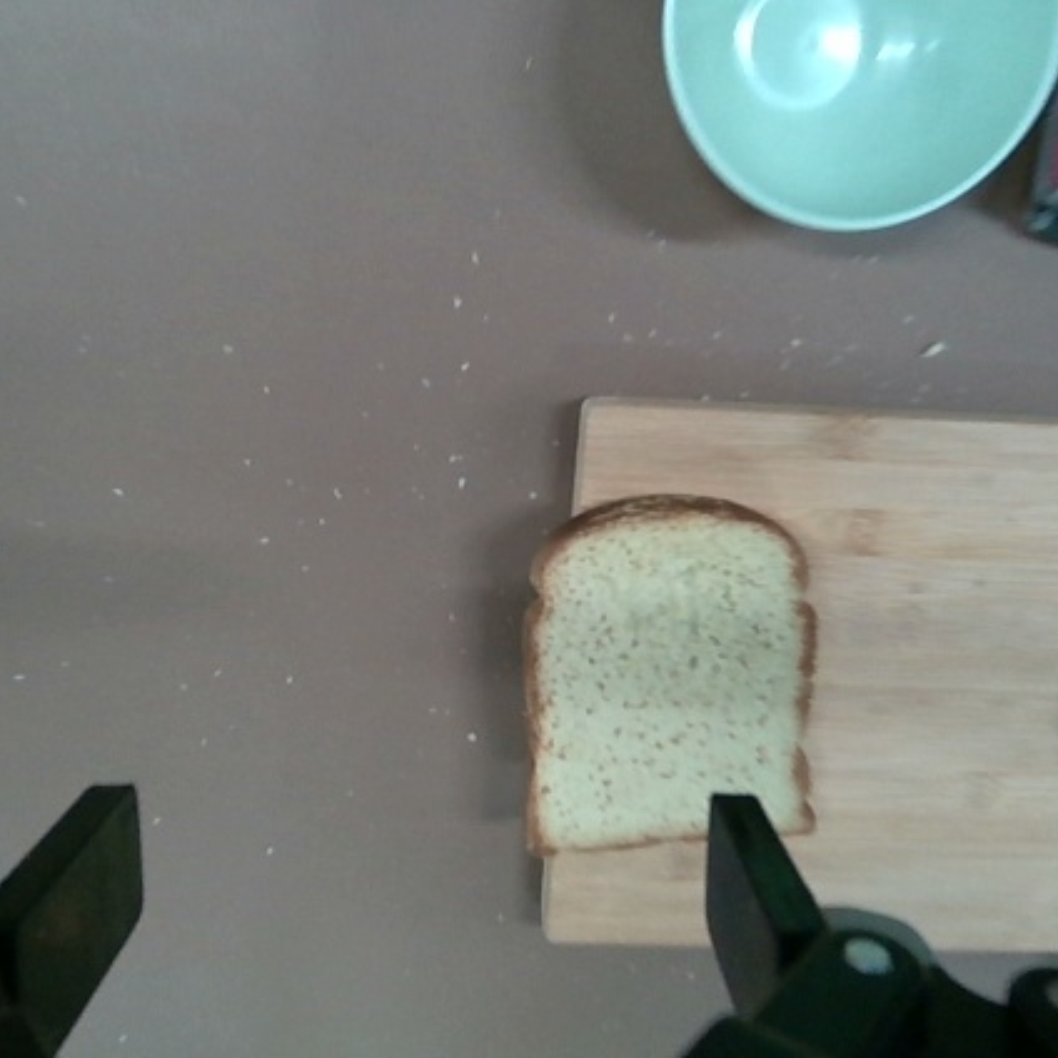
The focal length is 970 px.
The actual distance between the blue bowl at <869, 21> and the slice at <669, 647> is close to 22 centimetres.
Side to side, the width of the slice at <669, 647> is about 11 centimetres.
From the lens, the slice at <669, 647> is about 36 centimetres away.
Of the blue bowl and the cutting board, the shallower in depth is the blue bowl.
